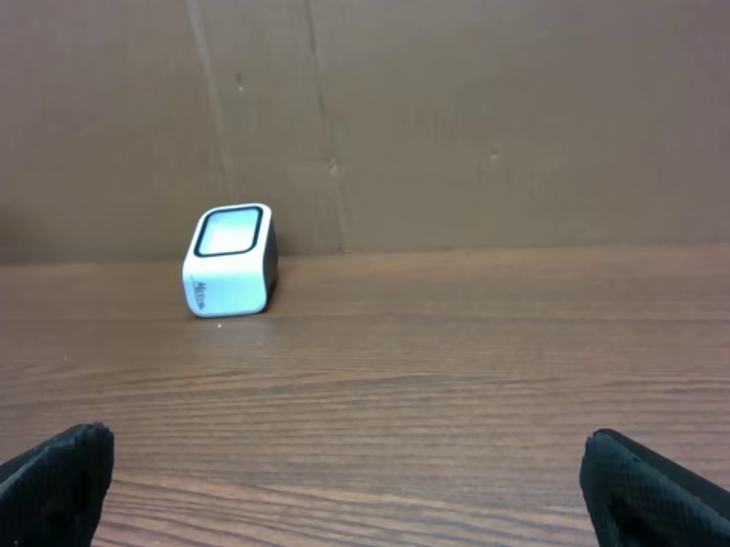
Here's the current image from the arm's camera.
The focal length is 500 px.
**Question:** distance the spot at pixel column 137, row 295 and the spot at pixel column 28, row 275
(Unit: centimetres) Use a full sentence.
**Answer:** Measured in 3D, the distance from the spot at pixel column 137, row 295 to the spot at pixel column 28, row 275 is 24.6 cm.

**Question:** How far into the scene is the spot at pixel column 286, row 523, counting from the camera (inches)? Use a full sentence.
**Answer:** Looking through the camera, the spot at pixel column 286, row 523 is about 11.5 in away.

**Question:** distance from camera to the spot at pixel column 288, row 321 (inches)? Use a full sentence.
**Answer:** The distance between the lens and the spot at pixel column 288, row 321 is 19.9 in.

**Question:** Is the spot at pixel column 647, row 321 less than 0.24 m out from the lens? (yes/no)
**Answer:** no

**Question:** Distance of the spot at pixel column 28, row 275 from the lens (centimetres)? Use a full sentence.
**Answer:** The spot at pixel column 28, row 275 appears at a camera distance of 71.6 cm.

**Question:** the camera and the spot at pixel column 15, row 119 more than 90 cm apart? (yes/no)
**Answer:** no

